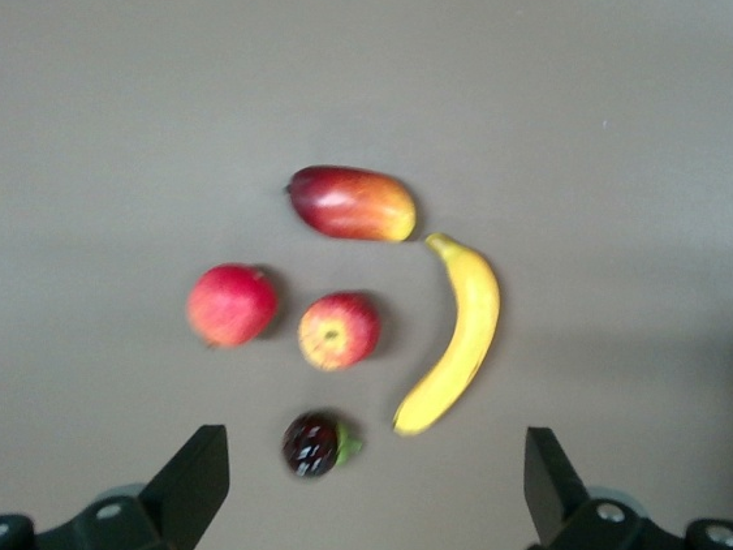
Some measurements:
Determine which is closer to the fingertips between the red-and-yellow fruit at [231, 303] and the apple at [341, 322].
=> apple
Measured only along the gripper's pointing direction, how far away from the fingertips is the banana (inches)? Round it. Digits only.
=> 11
Homework: given the wrist camera view, must the robot's hand move up or down to point directly at the banana?
=> up
lateral delta fingertips to the banana
(Unit: inches) Round it.
=> 3 right
